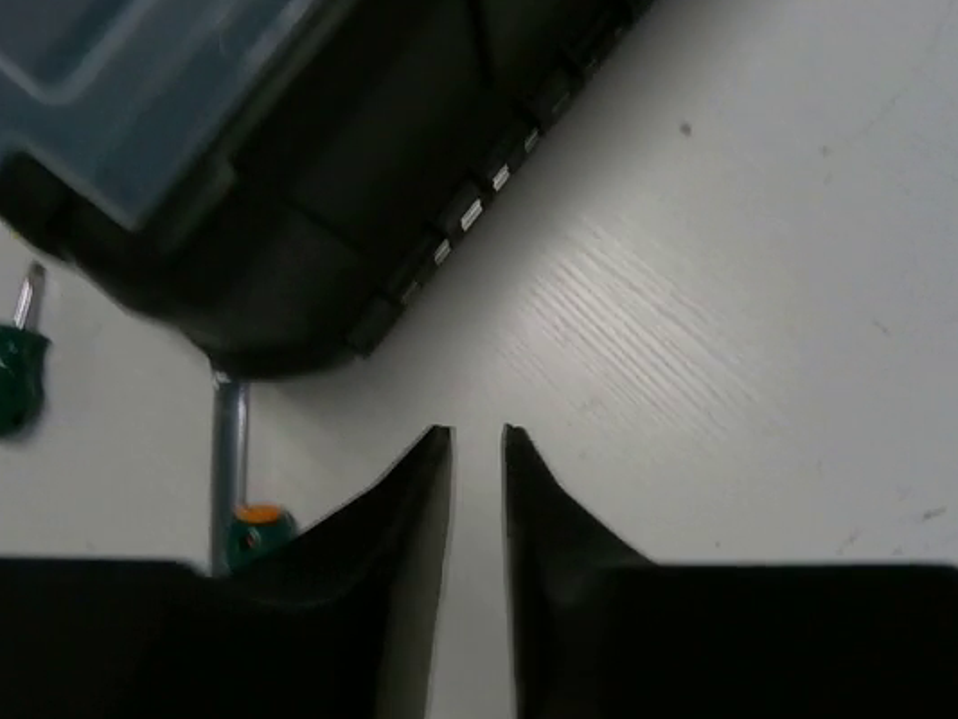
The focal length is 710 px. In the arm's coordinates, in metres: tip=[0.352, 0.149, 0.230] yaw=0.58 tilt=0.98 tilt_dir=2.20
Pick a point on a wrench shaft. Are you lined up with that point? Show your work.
Wrench shaft: pixel (225, 462)
Where the gripper would land if it went straight down: (522, 433)
Gap right in the picture: about -0.158 m
Gap up in the picture: about -0.017 m
Picture right, in the arm's axes = (cos(yaw), sin(yaw)) = (cos(0.58), sin(0.58)) = (0.836, 0.548)
Picture up, in the arm's axes = (-sin(yaw), cos(yaw)) = (-0.548, 0.836)
Move = gap right * picture right + gap up * picture up = -0.158 * (0.836, 0.548) + (-0.017) * (-0.548, 0.836) = (-0.123, -0.101) m
New position = tip + move = (0.352, 0.149) + (-0.123, -0.101) = (0.229, 0.048) m
Distance to move = sqrt((-0.123)^2 + (-0.101)^2) = 0.159 m
Lined up (within 0.02 m)? 0.159 >= 0.02, so no
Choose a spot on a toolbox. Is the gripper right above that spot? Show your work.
Toolbox: pixel (293, 141)
Where the gripper would land if it went straight down: (522, 433)
Gap right in the picture: about -0.050 m
Gap up in the picture: about 0.076 m
Picture right, in the arm's axes = (cos(yaw), sin(yaw)) = (cos(0.58), sin(0.58)) = (0.836, 0.548)
Picture up, in the arm's axes = (-sin(yaw), cos(yaw)) = (-0.548, 0.836)
Move = gap right * picture right + gap up * picture up = -0.050 * (0.836, 0.548) + 0.076 * (-0.548, 0.836) = (-0.083, 0.036) m
New position = tip + move = (0.352, 0.149) + (-0.083, 0.036) = (0.269, 0.185) m
Distance to move = sqrt((-0.083)^2 + 0.036^2) = 0.090 m
Lined up (within 0.02 m)? 0.090 >= 0.02, so no
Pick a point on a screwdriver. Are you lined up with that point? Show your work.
Screwdriver: pixel (0, 381)
Where the gripper would land if it went straight down: (522, 433)
Gap right in the picture: about -0.270 m
Gap up in the picture: about 0.024 m
Picture right, in the arm's axes = (cos(yaw), sin(yaw)) = (cos(0.58), sin(0.58)) = (0.836, 0.548)
Picture up, in the arm's axes = (-sin(yaw), cos(yaw)) = (-0.548, 0.836)
Move = gap right * picture right + gap up * picture up = -0.270 * (0.836, 0.548) + 0.024 * (-0.548, 0.836) = (-0.239, -0.128) m
New position = tip + move = (0.352, 0.149) + (-0.239, -0.128) = (0.113, 0.021) m
Distance to move = sqrt((-0.239)^2 + (-0.128)^2) = 0.271 m
Lined up (within 0.02 m)? 0.271 >= 0.02, so no
